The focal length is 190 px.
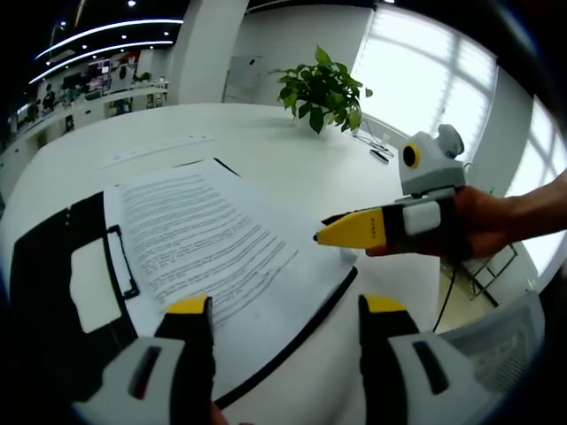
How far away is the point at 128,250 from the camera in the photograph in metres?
0.138

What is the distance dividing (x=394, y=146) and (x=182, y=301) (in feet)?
7.635

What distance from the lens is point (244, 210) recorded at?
0.763ft

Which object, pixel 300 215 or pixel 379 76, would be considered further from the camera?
pixel 379 76

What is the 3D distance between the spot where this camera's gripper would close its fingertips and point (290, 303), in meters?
0.039

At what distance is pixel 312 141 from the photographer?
2.073 feet

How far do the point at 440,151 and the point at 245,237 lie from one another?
0.227 m

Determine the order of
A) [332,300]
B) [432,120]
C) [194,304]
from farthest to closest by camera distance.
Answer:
[432,120] → [332,300] → [194,304]

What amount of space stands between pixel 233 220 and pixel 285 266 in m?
0.083

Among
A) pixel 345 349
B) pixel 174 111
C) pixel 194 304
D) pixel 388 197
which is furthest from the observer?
pixel 174 111

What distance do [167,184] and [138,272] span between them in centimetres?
14.7

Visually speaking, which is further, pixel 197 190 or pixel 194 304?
pixel 197 190

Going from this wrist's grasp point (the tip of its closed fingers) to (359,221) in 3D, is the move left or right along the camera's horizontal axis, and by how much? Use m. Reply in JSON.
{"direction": "right", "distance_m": 0.052}

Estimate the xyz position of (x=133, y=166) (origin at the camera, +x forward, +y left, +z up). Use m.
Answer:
(0.259, 0.290, 0.088)

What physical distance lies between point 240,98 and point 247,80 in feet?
1.248

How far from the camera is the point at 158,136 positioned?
380mm

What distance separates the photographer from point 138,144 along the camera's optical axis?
1.070 ft

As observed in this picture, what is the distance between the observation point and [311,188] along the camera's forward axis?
34.6cm

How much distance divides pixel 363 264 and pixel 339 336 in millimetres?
108

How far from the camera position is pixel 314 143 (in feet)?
1.989

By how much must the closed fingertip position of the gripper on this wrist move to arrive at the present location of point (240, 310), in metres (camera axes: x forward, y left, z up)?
(0.019, 0.040, -0.021)

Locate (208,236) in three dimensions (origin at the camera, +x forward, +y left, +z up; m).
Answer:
(0.185, 0.082, -0.026)

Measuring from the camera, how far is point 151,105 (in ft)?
10.373

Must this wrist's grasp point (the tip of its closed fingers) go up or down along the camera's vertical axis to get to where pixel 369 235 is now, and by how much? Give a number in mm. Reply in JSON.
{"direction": "up", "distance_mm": 41}

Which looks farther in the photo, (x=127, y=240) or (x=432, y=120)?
(x=432, y=120)

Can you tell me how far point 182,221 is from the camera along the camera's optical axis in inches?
7.43

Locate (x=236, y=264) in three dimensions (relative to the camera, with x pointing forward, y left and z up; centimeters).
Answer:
(16.9, 4.7, -4.9)
